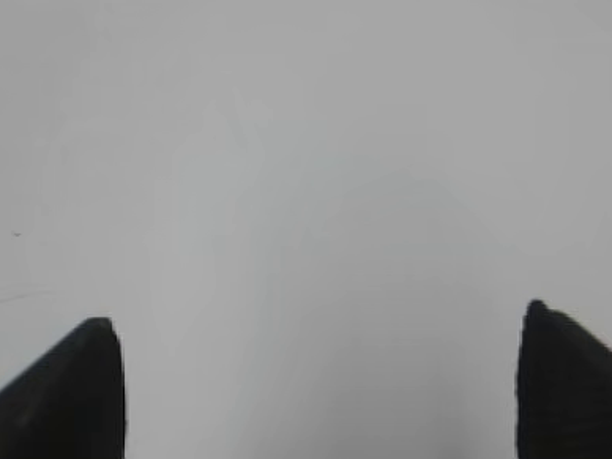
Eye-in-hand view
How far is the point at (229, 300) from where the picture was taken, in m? 0.365 m
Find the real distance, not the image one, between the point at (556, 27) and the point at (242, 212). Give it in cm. 22.7 cm
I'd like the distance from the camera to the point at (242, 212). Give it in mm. 393 mm
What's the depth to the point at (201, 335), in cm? 35.6 cm
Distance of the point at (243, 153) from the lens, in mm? 413 mm
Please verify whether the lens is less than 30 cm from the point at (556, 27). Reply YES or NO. NO
